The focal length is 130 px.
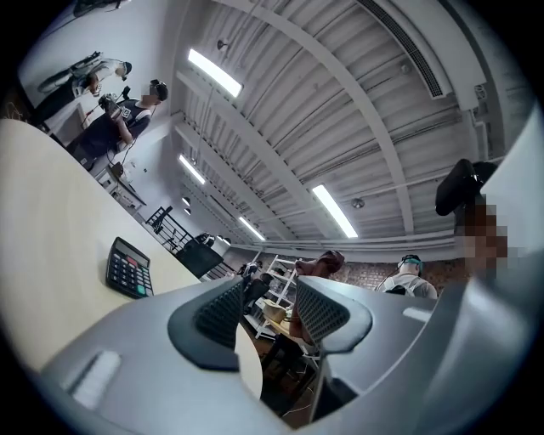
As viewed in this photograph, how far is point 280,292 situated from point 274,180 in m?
2.913

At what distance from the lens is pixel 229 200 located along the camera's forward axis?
5.036 metres

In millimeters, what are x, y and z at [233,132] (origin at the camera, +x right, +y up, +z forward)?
(-827, 1867, 2520)

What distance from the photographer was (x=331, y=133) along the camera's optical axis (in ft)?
5.293

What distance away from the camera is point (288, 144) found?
2134 millimetres

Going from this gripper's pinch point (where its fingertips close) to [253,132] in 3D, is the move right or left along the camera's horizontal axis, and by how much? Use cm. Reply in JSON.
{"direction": "left", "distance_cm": 32.5}

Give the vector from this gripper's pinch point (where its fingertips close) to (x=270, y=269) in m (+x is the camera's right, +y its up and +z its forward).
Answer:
(0.006, -1.497, 3.398)

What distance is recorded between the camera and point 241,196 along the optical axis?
3.641 metres

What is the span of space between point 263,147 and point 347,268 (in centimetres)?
318.9

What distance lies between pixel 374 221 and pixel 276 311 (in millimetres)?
2542

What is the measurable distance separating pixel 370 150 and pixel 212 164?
359.9cm

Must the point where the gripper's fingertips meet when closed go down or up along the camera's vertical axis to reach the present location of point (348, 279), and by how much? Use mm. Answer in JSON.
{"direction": "down", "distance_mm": 1339}

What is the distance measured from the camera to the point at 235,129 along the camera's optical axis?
209.8 cm

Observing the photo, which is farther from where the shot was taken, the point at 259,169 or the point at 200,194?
the point at 200,194

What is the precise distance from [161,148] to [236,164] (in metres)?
2.873

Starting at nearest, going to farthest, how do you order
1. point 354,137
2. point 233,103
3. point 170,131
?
1. point 354,137
2. point 233,103
3. point 170,131

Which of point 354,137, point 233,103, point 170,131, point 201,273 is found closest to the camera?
point 201,273

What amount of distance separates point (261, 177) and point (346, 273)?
3.080 m

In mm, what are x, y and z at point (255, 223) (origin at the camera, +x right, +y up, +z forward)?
(-574, -308, 4913)

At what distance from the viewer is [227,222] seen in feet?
16.707

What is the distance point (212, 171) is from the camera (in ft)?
13.529

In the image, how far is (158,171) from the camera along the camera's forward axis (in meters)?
3.879

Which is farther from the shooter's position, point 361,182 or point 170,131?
point 170,131

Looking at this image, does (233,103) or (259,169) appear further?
(259,169)

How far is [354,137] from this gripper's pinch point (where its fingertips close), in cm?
215.2

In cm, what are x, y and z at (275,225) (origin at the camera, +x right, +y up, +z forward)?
(17.8, -30.9, 406.7)

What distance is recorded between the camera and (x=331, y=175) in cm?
211.9
